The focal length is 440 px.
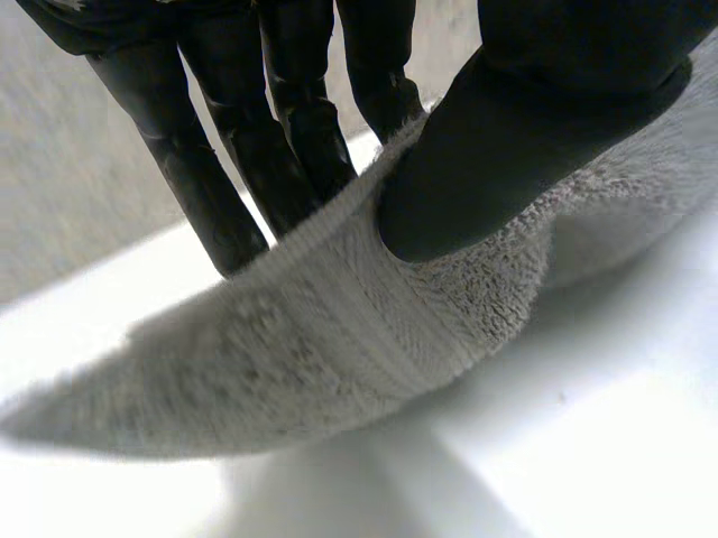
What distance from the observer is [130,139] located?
602mm

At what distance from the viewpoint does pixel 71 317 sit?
0.499m

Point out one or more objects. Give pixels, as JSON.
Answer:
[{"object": "towel", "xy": [338, 349]}]

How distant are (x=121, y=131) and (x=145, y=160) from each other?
46 mm

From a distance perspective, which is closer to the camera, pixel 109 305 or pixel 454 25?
pixel 109 305

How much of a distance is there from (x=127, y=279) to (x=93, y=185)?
0.160 meters

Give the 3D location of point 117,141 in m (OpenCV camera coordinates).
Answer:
(-0.330, -0.179, 0.595)

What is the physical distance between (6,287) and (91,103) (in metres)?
0.270

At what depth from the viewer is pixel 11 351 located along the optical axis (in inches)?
18.77

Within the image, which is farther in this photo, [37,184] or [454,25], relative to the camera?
[454,25]

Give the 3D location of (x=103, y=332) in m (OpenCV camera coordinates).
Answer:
(-0.260, 0.061, 0.443)

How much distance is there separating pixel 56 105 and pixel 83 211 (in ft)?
0.445

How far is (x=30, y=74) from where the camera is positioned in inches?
20.92

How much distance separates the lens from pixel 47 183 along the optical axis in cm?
57.1

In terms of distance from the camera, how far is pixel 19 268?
58.4 cm

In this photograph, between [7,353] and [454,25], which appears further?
[454,25]

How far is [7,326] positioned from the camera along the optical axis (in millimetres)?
536

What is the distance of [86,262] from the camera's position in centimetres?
62.0
